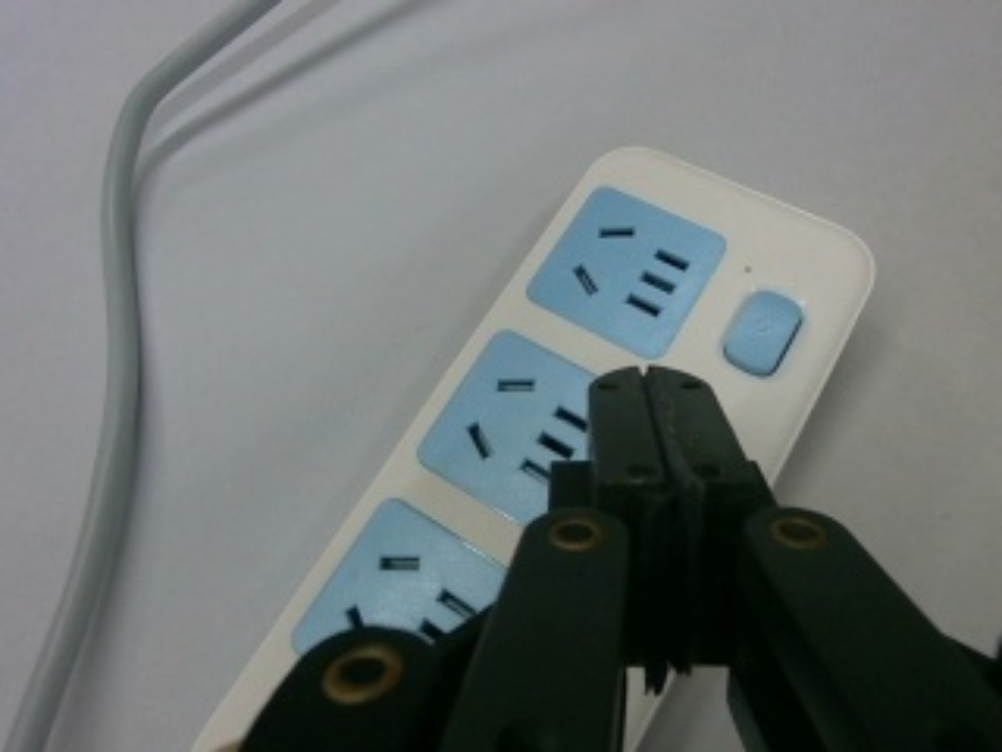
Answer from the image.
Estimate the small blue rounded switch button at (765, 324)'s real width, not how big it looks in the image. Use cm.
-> 1.2 centimetres
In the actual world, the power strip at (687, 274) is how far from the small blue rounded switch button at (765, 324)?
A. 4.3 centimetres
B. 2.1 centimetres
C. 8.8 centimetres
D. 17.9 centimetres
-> B. 2.1 centimetres
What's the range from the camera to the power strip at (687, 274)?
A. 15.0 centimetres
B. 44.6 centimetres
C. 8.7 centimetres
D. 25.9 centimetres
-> A. 15.0 centimetres
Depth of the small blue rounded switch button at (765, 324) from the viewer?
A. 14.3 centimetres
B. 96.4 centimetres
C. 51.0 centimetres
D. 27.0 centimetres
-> A. 14.3 centimetres
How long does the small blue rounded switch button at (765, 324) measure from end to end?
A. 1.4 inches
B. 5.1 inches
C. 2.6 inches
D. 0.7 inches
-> D. 0.7 inches
